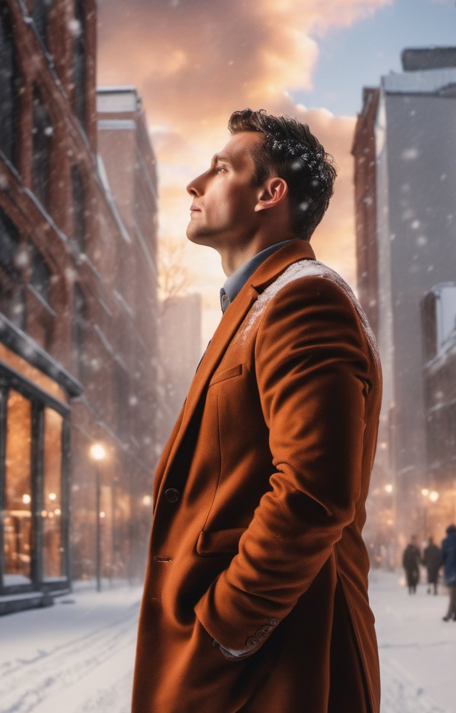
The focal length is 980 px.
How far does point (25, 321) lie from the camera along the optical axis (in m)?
24.5

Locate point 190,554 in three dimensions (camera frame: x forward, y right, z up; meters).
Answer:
(1.74, -0.07, -0.35)

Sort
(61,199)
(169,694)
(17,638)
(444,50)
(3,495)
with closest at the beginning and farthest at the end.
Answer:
(169,694) → (17,638) → (3,495) → (61,199) → (444,50)

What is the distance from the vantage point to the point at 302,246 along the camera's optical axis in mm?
2064

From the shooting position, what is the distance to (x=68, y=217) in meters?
29.9

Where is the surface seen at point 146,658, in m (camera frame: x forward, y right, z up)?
(1.81, -0.15, -0.56)

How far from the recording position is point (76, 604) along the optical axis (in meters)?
22.4

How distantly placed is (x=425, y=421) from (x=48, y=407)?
2966 centimetres

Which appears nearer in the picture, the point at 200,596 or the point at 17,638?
the point at 200,596

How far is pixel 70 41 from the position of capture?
3071 cm

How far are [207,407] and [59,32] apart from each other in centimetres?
2947

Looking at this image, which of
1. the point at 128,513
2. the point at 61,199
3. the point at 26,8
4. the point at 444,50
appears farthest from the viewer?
the point at 444,50

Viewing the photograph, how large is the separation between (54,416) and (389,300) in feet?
152

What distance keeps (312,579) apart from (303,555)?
0.08 m

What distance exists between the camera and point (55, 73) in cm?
2831

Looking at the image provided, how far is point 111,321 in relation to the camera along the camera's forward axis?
4481 cm

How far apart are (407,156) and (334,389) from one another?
7025 cm

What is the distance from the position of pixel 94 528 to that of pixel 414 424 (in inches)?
1148

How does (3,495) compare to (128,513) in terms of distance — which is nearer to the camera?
(3,495)

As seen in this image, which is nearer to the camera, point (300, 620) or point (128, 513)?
point (300, 620)

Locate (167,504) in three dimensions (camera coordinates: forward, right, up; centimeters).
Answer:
(188, -12, -28)

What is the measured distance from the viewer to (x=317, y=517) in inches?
64.3

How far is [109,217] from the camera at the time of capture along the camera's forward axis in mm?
43774
